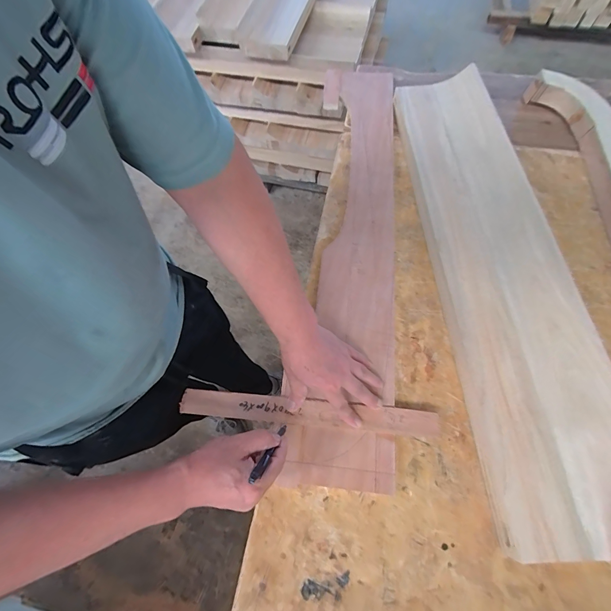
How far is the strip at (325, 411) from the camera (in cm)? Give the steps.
Opposite edges: (181, 400), (440, 424)
Actual size ≈ 39.6 cm
Size in pixels = √((440 − 181)² + (424 − 400)²) = 260 px
Focal length ≈ 320 px
Distance = focal length × actual size ÷ size in pixels = 320 × 39.6 ÷ 260 = 48.7 cm
